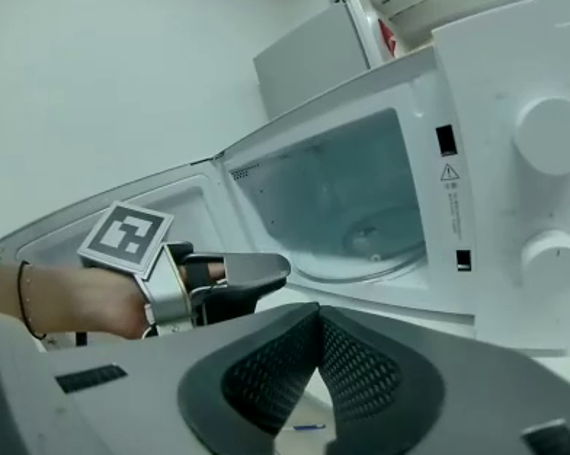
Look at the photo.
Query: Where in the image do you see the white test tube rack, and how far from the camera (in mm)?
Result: I don't see any white test tube rack in this image.
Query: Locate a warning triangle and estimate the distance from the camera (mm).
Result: (448, 172), 133 millimeters
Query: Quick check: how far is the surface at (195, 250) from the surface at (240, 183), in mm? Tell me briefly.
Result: Estimated: 131 millimeters.
